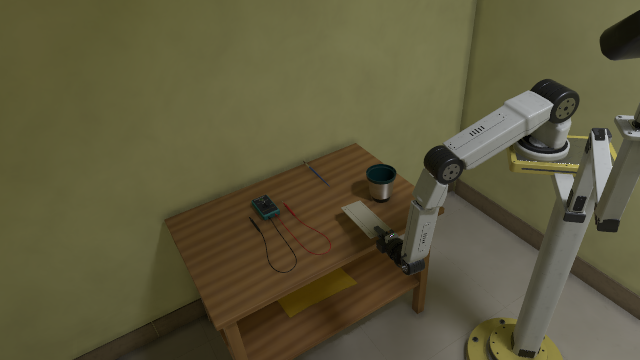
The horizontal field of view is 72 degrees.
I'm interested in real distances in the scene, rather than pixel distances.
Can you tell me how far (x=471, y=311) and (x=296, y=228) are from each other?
0.955 m

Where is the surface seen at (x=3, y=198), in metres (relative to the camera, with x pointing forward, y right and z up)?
(1.365, -0.988, -0.058)

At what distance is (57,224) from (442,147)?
4.231ft

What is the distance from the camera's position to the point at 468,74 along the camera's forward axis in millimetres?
2212

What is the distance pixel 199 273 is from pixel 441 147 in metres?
0.881

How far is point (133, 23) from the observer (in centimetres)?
131.5

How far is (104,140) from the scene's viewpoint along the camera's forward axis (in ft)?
4.723

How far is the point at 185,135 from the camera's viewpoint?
5.185 feet

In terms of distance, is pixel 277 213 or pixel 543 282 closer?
pixel 543 282

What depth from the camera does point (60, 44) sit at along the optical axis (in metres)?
1.244

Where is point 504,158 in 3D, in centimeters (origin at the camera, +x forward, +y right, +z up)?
(221.0, 93.2, 10.9)

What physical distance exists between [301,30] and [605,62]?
3.704 feet

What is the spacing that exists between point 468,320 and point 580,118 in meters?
0.974

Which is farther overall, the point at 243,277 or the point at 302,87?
the point at 302,87

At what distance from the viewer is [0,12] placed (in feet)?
3.742

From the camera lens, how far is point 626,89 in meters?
1.587

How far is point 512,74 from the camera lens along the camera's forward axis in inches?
78.16

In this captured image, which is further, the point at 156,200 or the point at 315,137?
the point at 315,137

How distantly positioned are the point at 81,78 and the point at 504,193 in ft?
6.522

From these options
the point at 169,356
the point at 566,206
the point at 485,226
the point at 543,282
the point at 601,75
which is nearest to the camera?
the point at 566,206

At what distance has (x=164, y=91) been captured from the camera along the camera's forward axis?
1.464 metres

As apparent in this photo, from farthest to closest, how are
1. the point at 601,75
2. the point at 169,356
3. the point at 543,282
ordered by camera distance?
the point at 169,356 → the point at 601,75 → the point at 543,282

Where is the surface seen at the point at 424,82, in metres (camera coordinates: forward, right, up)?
(2.088, 0.499, 0.465)
